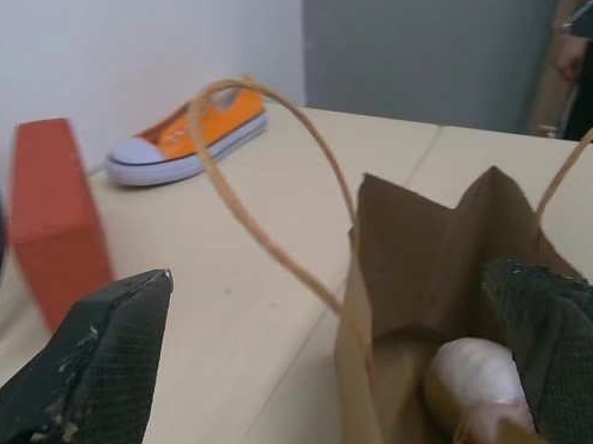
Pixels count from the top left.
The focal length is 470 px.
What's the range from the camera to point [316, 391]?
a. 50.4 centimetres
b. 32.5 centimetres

b.

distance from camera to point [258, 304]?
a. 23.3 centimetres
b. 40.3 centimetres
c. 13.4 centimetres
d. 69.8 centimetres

b.

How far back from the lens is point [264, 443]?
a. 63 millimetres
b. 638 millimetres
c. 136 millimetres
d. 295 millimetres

d.

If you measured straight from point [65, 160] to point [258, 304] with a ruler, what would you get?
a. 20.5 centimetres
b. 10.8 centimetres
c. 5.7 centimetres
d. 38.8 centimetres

a.

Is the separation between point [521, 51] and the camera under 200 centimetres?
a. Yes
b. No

a.

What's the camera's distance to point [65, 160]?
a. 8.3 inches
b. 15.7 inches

b.

